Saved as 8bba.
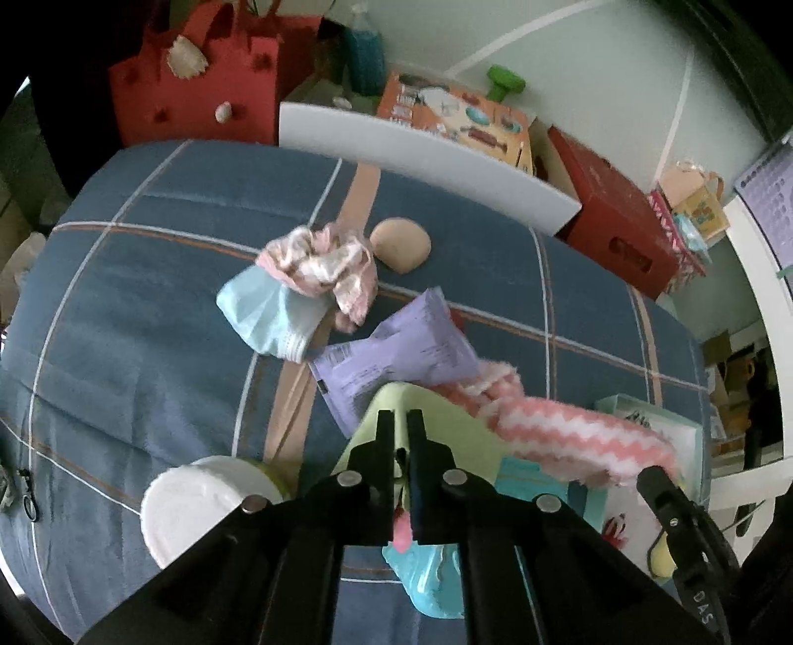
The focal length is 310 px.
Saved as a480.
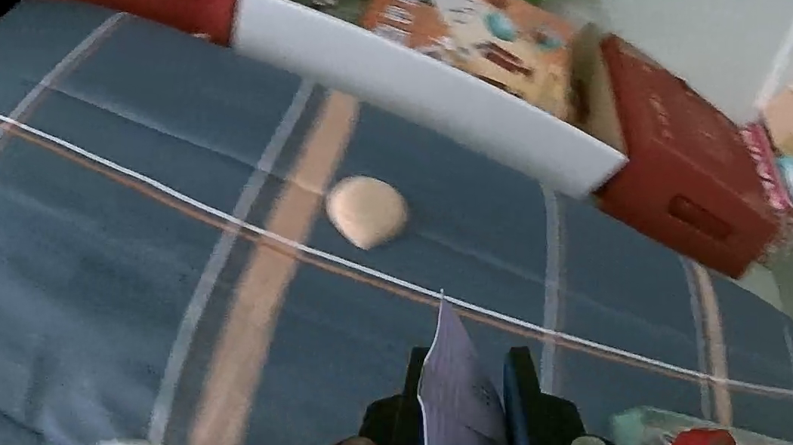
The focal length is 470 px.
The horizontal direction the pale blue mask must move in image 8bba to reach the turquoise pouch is right.
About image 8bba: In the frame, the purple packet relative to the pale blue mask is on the right.
